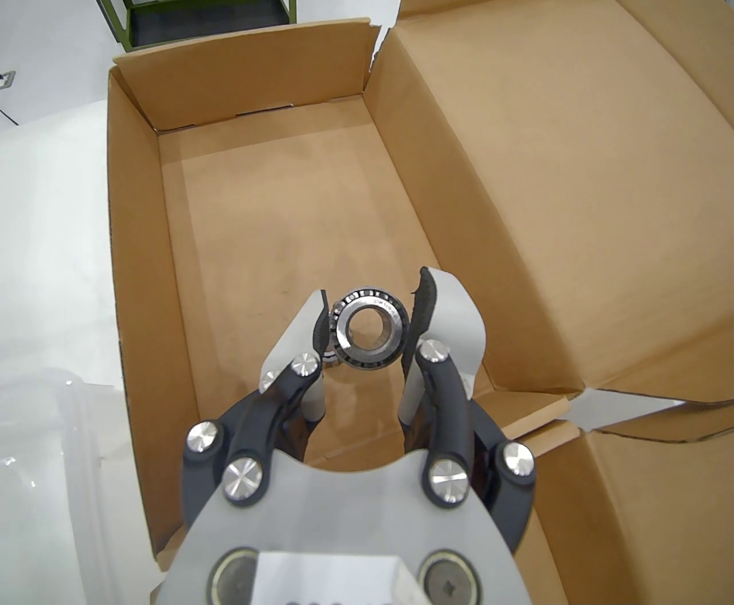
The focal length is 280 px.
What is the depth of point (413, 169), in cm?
22.4
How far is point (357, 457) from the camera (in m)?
0.17
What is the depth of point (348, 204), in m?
0.23
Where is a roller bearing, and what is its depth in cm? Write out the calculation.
Pixel: (374, 358)
Opposite edges: (361, 370), (375, 288)
Span in pixels = √((375 − 361)² + (370 − 288)²) = 83 px
Physical span ≈ 3.6 cm
Distance from the camera = focal length × physical span / span in pixels = 280 × 3.6 / 83 = 12.1 cm
